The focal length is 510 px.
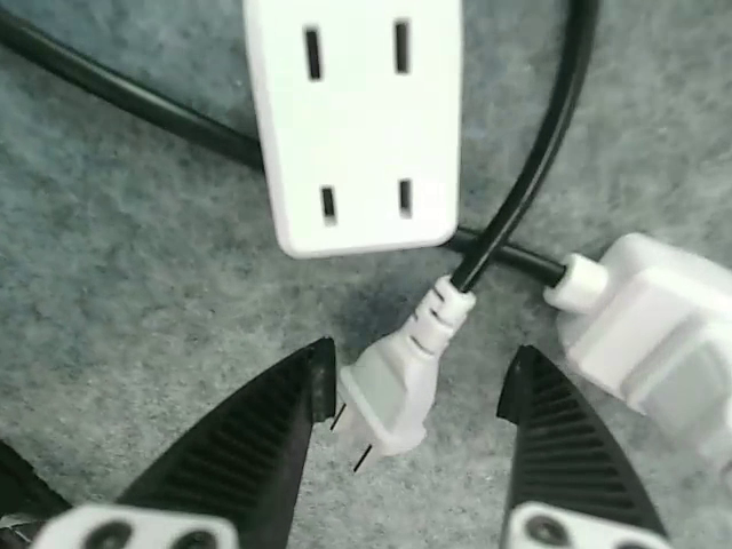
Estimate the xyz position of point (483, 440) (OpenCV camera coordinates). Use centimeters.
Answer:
(2.9, 4.6, 14.3)

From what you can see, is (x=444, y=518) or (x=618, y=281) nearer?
(x=618, y=281)

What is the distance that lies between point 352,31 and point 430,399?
0.254ft

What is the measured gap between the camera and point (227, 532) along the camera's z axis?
0.071 m

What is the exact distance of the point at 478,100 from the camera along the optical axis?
9.4 centimetres

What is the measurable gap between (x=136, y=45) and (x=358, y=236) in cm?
5.3

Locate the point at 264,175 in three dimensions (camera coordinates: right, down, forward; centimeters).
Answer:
(-2.3, -2.0, 10.3)

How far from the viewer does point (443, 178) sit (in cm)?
7.9

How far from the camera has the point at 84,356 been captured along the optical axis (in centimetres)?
13.5

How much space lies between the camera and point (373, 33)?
70 mm

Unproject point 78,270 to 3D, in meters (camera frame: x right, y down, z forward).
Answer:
(-0.069, -0.001, 0.120)

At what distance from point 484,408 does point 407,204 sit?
2.97 inches

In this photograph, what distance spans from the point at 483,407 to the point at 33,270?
11.5cm

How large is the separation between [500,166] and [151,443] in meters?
0.127

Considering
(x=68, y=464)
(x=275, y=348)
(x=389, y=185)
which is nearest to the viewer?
(x=389, y=185)

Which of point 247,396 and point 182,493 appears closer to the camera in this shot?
point 182,493

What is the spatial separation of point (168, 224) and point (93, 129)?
2.3cm

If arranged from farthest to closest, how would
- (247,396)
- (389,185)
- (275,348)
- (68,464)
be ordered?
(68,464)
(275,348)
(247,396)
(389,185)

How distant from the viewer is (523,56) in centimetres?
8.9

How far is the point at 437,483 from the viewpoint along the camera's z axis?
15.5 cm

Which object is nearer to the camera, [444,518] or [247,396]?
[247,396]

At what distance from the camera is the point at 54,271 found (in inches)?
4.73

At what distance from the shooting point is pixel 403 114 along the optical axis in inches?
2.94
